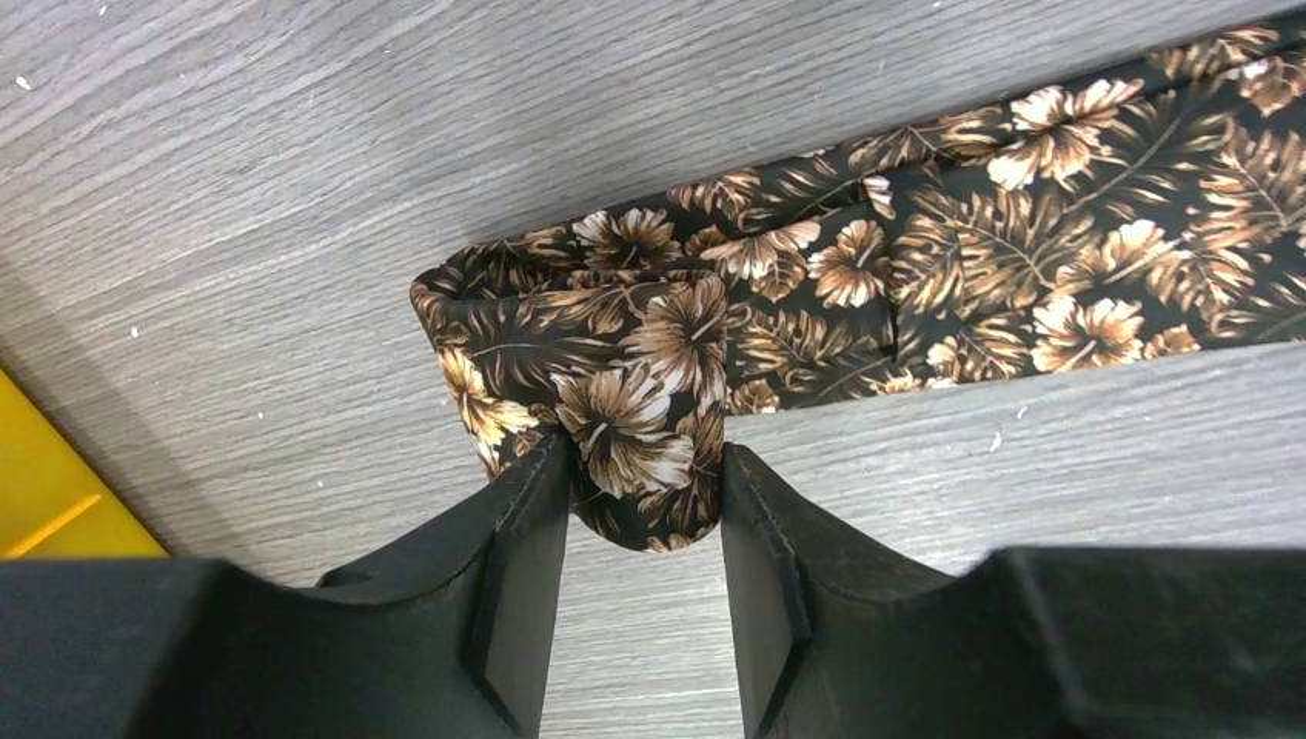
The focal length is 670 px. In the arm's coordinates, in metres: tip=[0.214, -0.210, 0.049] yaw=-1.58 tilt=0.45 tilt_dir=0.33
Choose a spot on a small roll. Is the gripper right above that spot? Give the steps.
Small roll: at (639, 416)
Spot straight below the gripper: (642, 453)
Offset right in the image ≈ 0.002 m
Offset up in the image ≈ 0.019 m
Image right, in the arm's axes = (cos(yaw), sin(yaw)) = (cos(-1.58), sin(-1.58)) = (-0.009, -1.000)
Image up, in the arm's axes = (-sin(yaw), cos(yaw)) = (1.000, -0.009)
Move = offset right * image right + offset up * image up = 0.002 * (-0.009, -1.000) + 0.019 * (1.000, -0.009) = (0.019, -0.002) m
New position = tip + move = (0.214, -0.210) + (0.019, -0.002) = (0.233, -0.212) m
Length of the move = sqrt(0.019^2 + (-0.002)^2) = 0.019 m
Lined up (within 0.02 m)? 0.019 < 0.02, so yes
